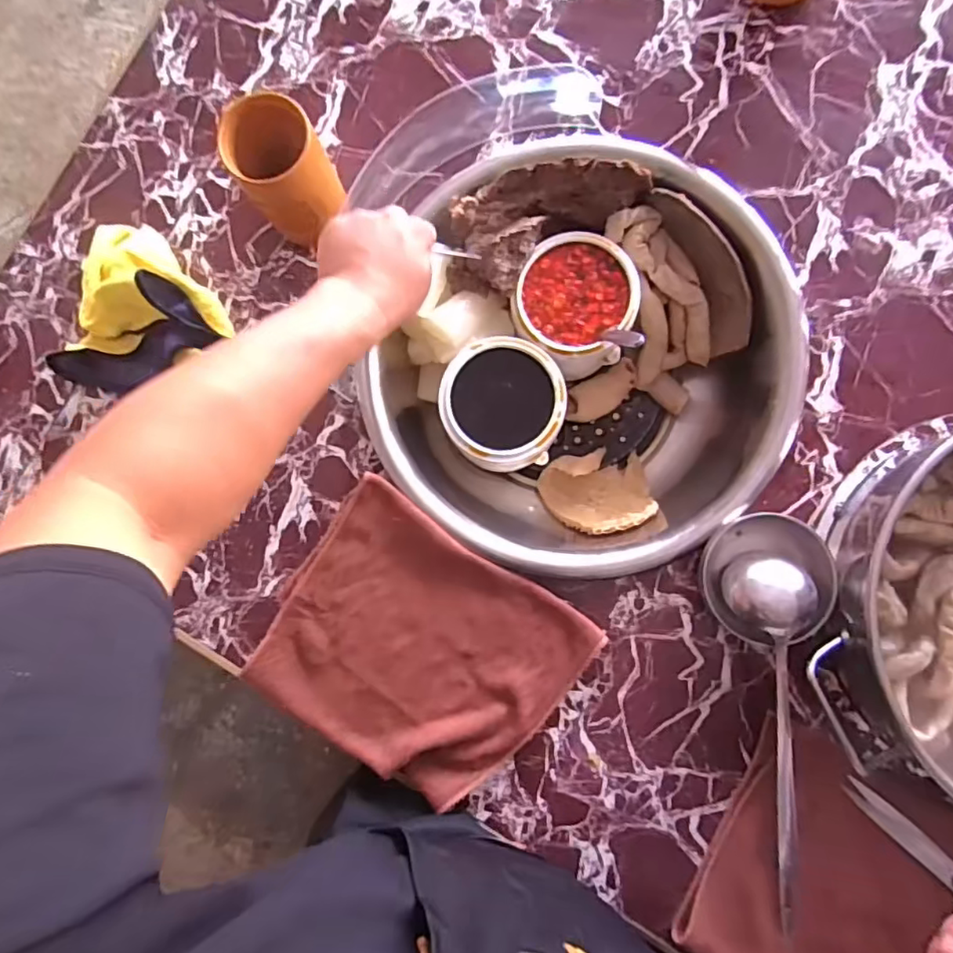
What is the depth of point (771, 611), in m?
0.51
